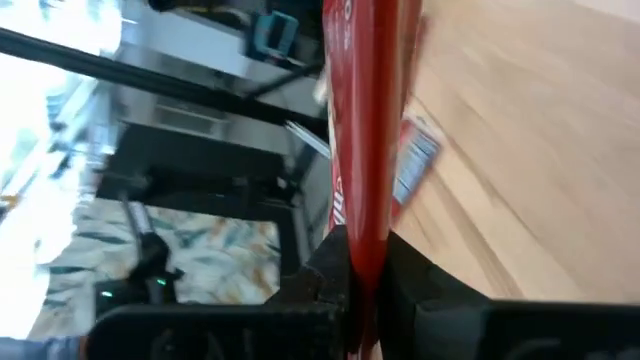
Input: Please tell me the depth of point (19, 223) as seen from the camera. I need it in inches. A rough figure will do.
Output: I'd say 102 inches.
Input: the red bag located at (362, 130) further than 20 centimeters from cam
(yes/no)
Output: No
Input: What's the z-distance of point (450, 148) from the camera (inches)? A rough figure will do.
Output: Somewhere near 17 inches.
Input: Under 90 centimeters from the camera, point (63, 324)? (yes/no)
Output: No
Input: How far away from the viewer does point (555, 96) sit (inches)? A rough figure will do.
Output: 13 inches or so.
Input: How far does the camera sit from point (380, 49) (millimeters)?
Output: About 63 millimeters from the camera.
